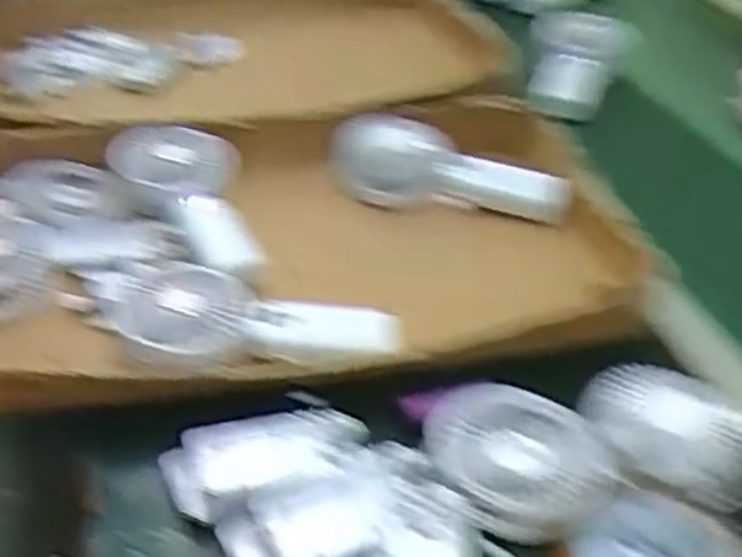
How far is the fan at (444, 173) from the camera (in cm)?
75.0
